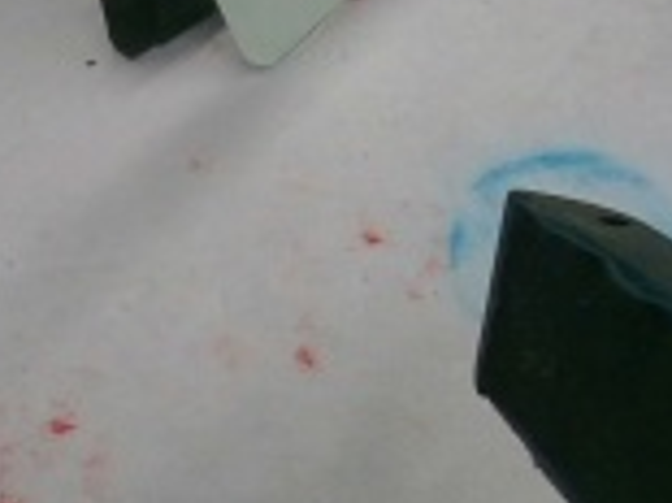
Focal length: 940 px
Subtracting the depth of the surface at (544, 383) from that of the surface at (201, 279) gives 0.076 m.
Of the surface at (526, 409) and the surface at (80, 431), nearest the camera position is the surface at (526, 409).
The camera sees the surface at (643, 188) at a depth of 0.196 m.
